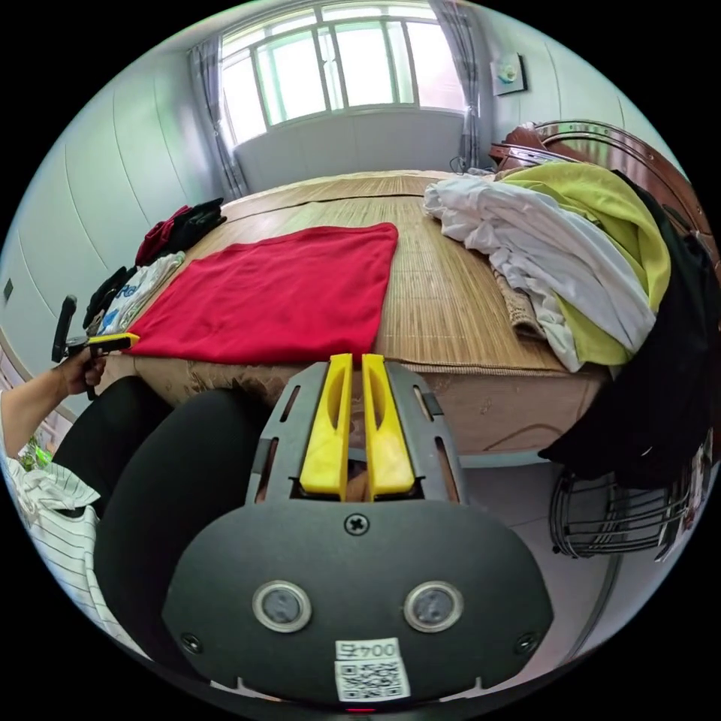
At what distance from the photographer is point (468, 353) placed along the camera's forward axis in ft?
0.666

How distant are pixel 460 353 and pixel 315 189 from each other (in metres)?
1.177

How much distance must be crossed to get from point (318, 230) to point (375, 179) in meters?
0.911

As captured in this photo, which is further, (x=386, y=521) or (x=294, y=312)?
(x=294, y=312)

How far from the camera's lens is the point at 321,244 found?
37.1 cm

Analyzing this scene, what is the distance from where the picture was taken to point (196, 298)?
328 mm

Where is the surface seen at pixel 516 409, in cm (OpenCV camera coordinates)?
(18.9, 5.3, 21.2)

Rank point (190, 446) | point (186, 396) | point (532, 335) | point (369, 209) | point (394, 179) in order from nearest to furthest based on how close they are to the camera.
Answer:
point (190, 446)
point (532, 335)
point (186, 396)
point (369, 209)
point (394, 179)

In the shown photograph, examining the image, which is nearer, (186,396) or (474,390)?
(474,390)

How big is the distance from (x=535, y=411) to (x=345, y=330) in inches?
10.20

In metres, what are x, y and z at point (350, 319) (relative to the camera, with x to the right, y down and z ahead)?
(-0.013, -0.049, 0.217)

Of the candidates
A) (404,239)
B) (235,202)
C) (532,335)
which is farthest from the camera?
(235,202)

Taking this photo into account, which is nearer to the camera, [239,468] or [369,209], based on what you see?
[239,468]

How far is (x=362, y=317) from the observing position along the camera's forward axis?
216 mm

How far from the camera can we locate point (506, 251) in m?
0.256

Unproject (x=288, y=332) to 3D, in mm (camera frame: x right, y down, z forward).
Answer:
(-80, -37, 219)

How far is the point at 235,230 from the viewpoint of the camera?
60.6 cm

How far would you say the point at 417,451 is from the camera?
0.068 m

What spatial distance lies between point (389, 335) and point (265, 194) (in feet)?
5.250

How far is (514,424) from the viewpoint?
0.229 m

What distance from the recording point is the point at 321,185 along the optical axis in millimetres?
918

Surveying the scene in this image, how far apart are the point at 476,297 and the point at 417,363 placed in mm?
147

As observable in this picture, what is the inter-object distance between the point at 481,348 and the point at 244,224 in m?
0.903
